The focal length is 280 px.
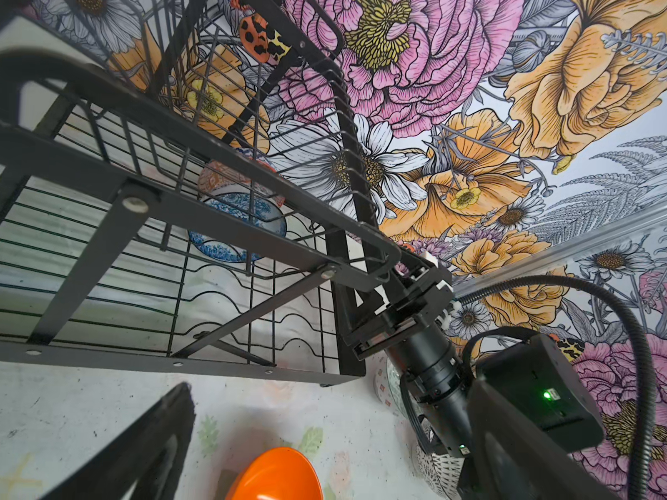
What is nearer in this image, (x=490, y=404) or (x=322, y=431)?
(x=490, y=404)

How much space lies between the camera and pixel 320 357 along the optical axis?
1.418ft

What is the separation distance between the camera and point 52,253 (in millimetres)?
262

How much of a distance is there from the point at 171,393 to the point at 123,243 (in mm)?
67

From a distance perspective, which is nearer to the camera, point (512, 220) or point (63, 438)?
point (63, 438)

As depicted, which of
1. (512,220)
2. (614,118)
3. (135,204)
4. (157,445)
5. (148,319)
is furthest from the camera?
(512,220)

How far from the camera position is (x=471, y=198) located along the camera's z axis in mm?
626

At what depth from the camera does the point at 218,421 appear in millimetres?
311

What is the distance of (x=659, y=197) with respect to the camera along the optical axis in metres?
0.63

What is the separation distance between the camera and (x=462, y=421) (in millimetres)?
242

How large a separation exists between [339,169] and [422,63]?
0.717 feet

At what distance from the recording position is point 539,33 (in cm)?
39.0

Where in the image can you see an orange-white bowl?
(220, 178)

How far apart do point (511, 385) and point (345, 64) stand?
42.4 centimetres

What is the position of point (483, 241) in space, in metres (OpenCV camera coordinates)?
(0.396, -0.022, 0.742)

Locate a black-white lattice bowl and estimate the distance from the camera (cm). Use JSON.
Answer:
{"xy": [441, 471], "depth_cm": 43.8}

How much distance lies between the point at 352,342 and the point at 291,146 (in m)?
0.36

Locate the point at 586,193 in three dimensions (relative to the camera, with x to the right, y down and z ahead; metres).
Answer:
(0.562, -0.118, 0.618)

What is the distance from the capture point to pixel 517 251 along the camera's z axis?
77.9 centimetres
